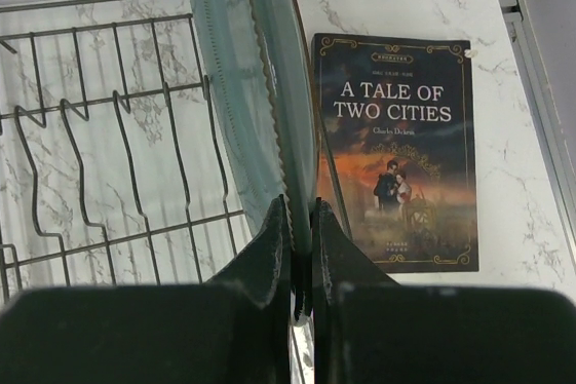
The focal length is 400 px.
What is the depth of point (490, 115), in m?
0.40
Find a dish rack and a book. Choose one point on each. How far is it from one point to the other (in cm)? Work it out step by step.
Dish rack: pixel (109, 190), depth ≈ 32.5 cm
Book: pixel (394, 94), depth ≈ 36.0 cm
Offset across the image ≈ 25.3 cm
Depth offset = 36.0 - 32.5 = 3.5 cm
Distance = sqrt(offset across the image^2 + depth offset^2) = sqrt(25.3^2 + 3.5^2) = 25.5 cm
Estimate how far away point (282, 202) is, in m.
0.12
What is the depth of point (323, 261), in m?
0.09
